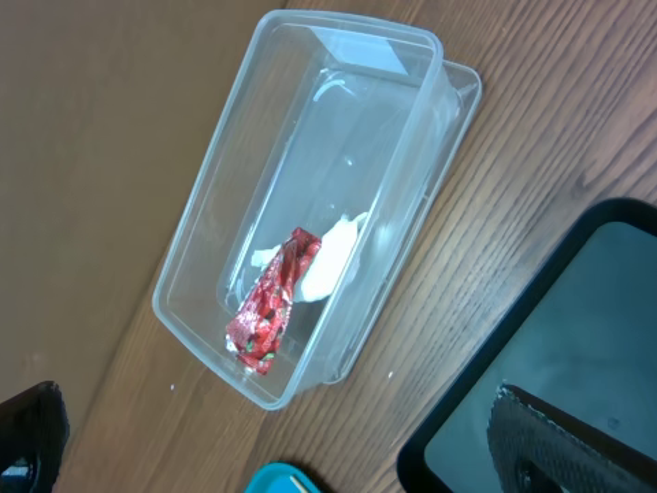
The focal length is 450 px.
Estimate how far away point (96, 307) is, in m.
0.58
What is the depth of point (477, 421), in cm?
35.8
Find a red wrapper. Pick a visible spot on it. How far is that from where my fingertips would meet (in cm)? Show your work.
Where the fingertips would meet: at (274, 407), depth ~ 9.5 cm
Red wrapper: at (256, 327), depth ~ 40.9 cm
Forward = object depth - fingertip depth = 40.9 - 9.5 = 31.4 cm
Right of the fingertips ~ -1.7 cm
Down from the fingertips ~ 4.2 cm
Total distance = sqrt(forward**2 + right**2 + down**2) = sqrt(31.4**2 + (-1.7)**2 + 4.2**2) = 31.7 cm
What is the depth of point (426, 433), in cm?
37.9
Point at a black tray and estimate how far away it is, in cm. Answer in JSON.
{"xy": [627, 211], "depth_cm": 31.0}
